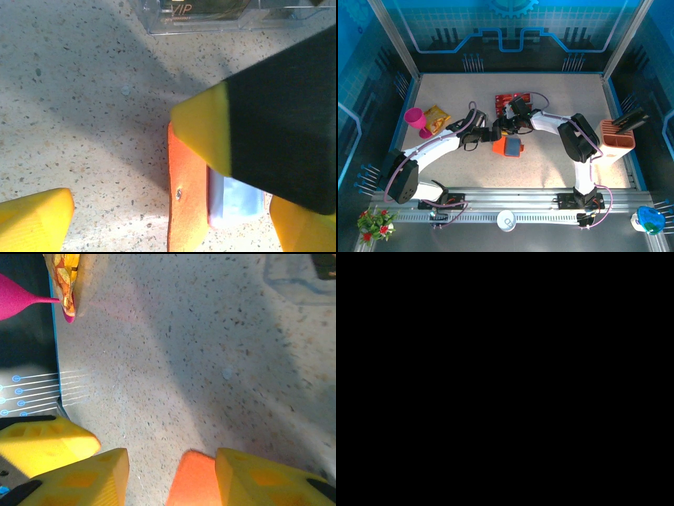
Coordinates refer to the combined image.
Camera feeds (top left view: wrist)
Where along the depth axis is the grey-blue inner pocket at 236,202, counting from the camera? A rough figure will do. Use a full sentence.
The distance between the camera and the grey-blue inner pocket at 236,202 comes out to 20cm.
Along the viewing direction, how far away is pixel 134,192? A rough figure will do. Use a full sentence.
From where the picture was taken, pixel 134,192 is about 17cm away.
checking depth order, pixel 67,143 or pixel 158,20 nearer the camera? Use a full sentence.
Weighing pixel 67,143 against pixel 158,20 for camera distance, the nearer is pixel 67,143.
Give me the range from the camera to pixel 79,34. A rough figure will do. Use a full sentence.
The camera is separated from pixel 79,34 by 16cm.
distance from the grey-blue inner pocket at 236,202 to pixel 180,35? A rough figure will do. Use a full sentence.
A straight line from the grey-blue inner pocket at 236,202 to pixel 180,35 would be 17cm long.
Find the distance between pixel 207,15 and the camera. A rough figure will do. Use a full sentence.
Pixel 207,15 is at a depth of 19cm.
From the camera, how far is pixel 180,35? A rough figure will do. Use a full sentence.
Measured from the camera, pixel 180,35 is 19cm away.
